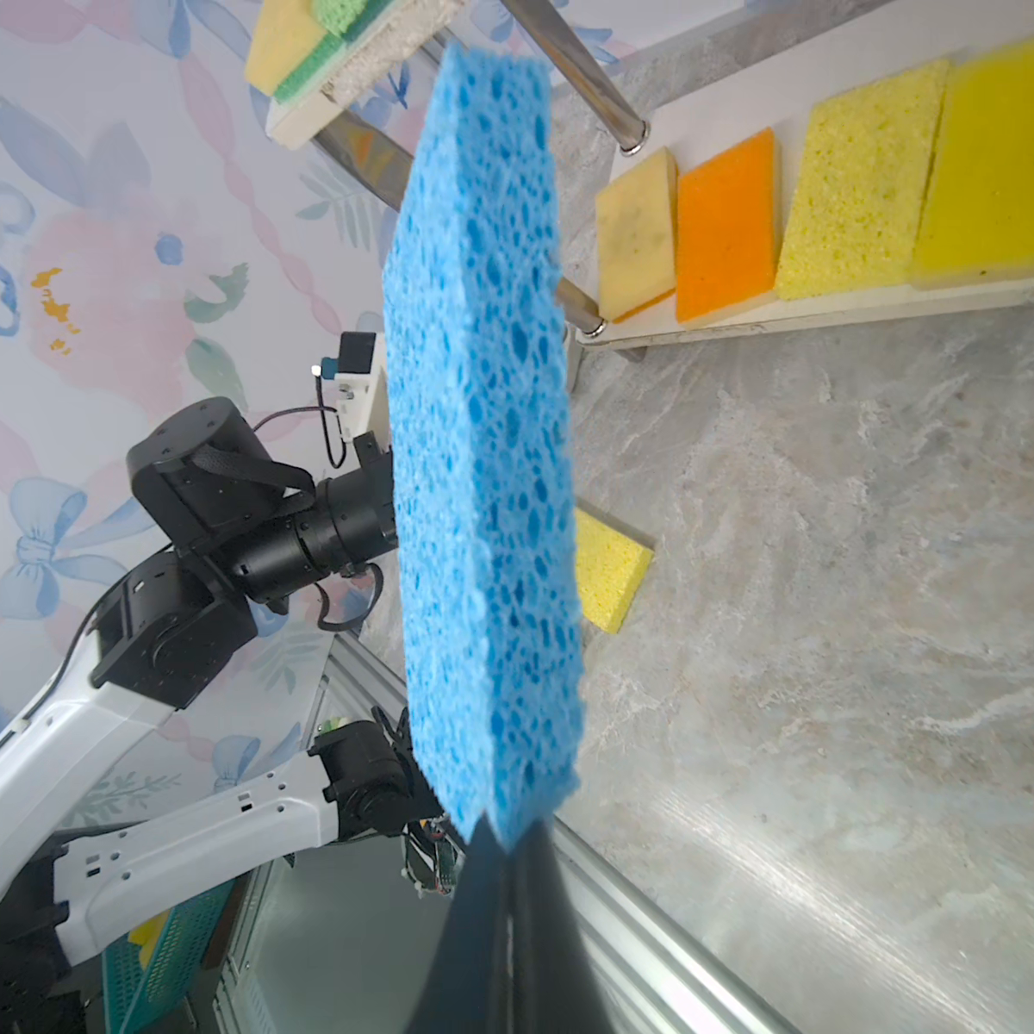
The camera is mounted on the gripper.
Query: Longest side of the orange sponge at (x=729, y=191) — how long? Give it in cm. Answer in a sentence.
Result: The longest measurement of the orange sponge at (x=729, y=191) is around 11.8 cm.
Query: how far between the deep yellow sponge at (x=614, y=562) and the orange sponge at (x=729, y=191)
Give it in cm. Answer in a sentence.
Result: The deep yellow sponge at (x=614, y=562) and the orange sponge at (x=729, y=191) sit about 27.8 cm from each other.
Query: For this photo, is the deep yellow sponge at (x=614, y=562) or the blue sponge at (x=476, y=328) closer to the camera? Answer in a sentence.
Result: Of the blue sponge at (x=476, y=328) and the deep yellow sponge at (x=614, y=562), the one nearer the lens is the blue sponge.
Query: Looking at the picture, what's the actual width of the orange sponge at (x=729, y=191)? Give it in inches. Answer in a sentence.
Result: A grasp on the orange sponge at (x=729, y=191) requires a jaw opening of about 2.9 in.
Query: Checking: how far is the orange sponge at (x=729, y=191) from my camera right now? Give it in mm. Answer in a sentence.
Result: From where the picture was taken, the orange sponge at (x=729, y=191) is about 411 mm away.
